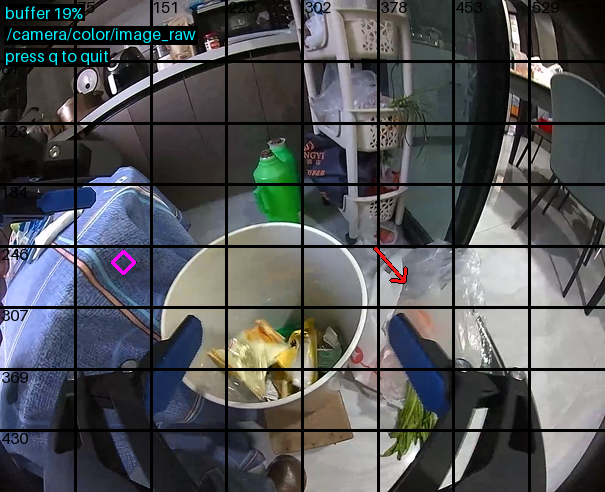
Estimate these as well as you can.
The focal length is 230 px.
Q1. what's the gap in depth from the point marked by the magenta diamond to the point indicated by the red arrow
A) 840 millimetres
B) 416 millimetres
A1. B) 416 millimetres

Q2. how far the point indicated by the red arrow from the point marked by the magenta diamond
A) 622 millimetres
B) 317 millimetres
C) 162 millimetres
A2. A) 622 millimetres

